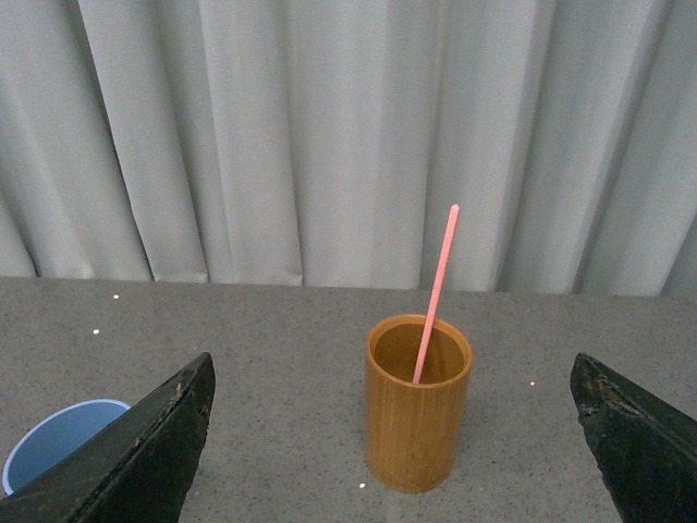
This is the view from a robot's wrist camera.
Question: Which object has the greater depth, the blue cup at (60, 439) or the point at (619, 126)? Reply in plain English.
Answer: The farther one is the point at (619, 126).

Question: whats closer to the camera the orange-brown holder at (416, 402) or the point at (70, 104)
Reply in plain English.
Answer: The orange-brown holder at (416, 402), I think.

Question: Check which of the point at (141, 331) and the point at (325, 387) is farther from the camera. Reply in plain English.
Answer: Looks like the point at (141, 331).

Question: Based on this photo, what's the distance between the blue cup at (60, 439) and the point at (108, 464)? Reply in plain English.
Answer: The distance is about 12.4 in.

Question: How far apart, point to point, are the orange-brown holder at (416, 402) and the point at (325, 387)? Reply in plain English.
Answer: Approximately 7.1 in.

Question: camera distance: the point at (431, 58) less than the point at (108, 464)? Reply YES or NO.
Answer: NO.

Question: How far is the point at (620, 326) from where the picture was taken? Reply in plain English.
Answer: Roughly 21.9 in from the viewpoint.

